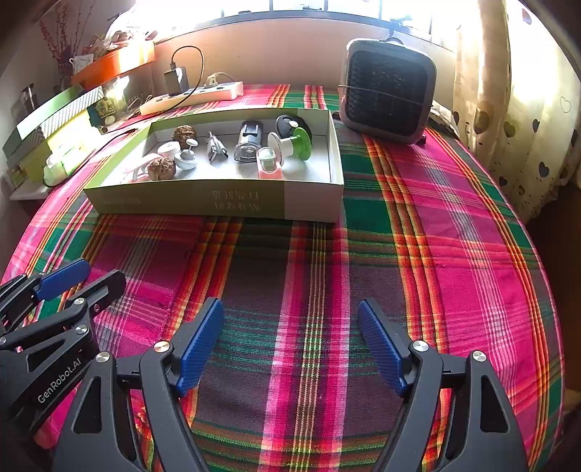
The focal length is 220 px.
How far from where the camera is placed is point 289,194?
0.14 metres

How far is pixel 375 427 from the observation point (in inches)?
3.08

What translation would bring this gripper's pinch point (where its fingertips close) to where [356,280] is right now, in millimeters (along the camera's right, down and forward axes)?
(41, -14, 3)

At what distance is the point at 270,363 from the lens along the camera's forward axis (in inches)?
4.06

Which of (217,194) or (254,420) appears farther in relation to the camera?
(217,194)

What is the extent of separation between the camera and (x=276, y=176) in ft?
0.53

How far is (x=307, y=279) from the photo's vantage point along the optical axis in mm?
134

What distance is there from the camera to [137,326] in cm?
11.1

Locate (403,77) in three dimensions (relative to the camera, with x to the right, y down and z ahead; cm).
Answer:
(12.9, -18.7, 17.4)

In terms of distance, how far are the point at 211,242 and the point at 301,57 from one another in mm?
564

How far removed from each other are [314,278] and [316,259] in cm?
1.4

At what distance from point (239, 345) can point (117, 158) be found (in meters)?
0.24

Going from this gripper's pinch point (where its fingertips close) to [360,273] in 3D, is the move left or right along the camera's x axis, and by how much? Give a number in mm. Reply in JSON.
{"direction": "right", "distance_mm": 44}

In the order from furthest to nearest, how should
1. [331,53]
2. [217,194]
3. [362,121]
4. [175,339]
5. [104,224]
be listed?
[331,53], [362,121], [104,224], [217,194], [175,339]

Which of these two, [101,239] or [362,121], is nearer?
[101,239]

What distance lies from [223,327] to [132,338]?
2.51 inches

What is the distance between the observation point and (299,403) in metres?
0.09

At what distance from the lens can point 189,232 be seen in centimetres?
15.7

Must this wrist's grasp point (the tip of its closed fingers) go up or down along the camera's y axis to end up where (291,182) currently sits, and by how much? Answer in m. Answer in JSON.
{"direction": "up", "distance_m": 0.074}

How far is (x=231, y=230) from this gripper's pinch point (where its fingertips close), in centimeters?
6.9

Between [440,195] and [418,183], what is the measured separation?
27 millimetres

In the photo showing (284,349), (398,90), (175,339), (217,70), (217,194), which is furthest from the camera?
(217,70)

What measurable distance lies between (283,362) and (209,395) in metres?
0.04

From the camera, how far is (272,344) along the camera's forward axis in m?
0.11

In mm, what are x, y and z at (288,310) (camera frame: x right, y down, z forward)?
(0, 37, 122)

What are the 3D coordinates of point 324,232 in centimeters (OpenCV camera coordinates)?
(2.5, -0.8, 15.5)

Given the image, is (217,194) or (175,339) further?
(217,194)
